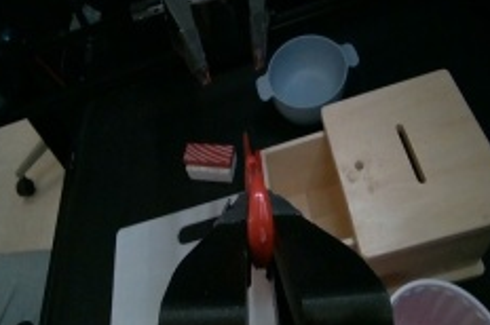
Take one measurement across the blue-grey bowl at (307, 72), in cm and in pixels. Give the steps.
Real size ≈ 13.6 cm
Opposite edges: (282, 113), (328, 39)
Size in pixels = √((328 - 282)² + (113 - 39)²) = 87 px
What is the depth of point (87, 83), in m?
0.679
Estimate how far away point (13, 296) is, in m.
0.759
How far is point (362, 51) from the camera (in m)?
0.595
